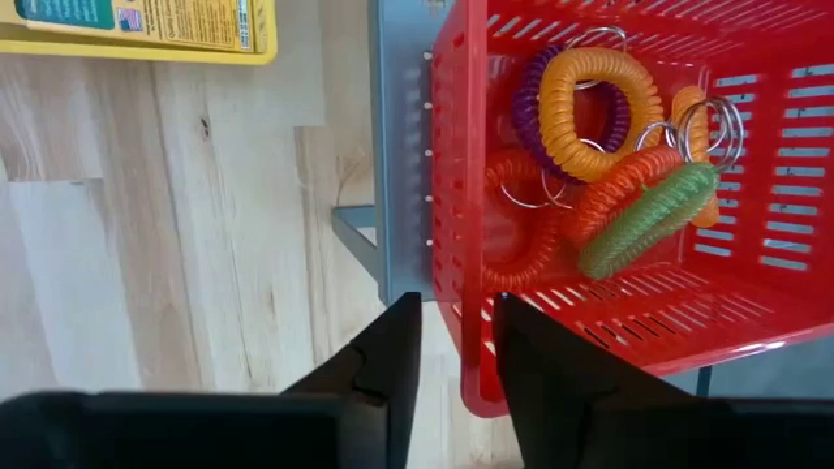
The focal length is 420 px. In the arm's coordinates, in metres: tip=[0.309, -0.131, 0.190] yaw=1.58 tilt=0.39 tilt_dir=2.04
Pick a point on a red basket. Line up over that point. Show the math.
Red basket: at (719, 272)
Where the gripper would land: (400, 266)
Offset right in the image: about 0.162 m
Offset up in the image: about -0.016 m
Image right, in the arm's axes = (cos(yaw), sin(yaw)) = (cos(1.58), sin(1.58)) = (-0.009, 1.000)
Image up, in the arm's axes = (-sin(yaw), cos(yaw)) = (-1.000, -0.009)
Move = offset right * image right + offset up * image up = 0.162 * (-0.009, 1.000) + (-0.016) * (-1.000, -0.009) = (0.015, 0.162) m
Target = tip + move = (0.309, -0.131) + (0.015, 0.162) = (0.324, 0.031) m
Length of the move = sqrt(0.015^2 + 0.162^2) = 0.163 m
Lined up before the move (within 0.02 m)? 0.163 >= 0.02, so no
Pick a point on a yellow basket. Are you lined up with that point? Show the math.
Yellow basket: at (71, 46)
Where the gripper would land: (400, 266)
Offset right in the image: about -0.120 m
Offset up in the image: about 0.087 m
Image right, in the arm's axes = (cos(yaw), sin(yaw)) = (cos(1.58), sin(1.58)) = (-0.009, 1.000)
Image up, in the arm's axes = (-sin(yaw), cos(yaw)) = (-1.000, -0.009)
Move = offset right * image right + offset up * image up = -0.120 * (-0.009, 1.000) + 0.087 * (-1.000, -0.009) = (-0.086, -0.121) m
Target = tip + move = (0.309, -0.131) + (-0.086, -0.121) = (0.223, -0.252) m
Length of the move = sqrt((-0.086)^2 + (-0.121)^2) = 0.148 m
Lined up (within 0.02 m)? 0.148 >= 0.02, so no
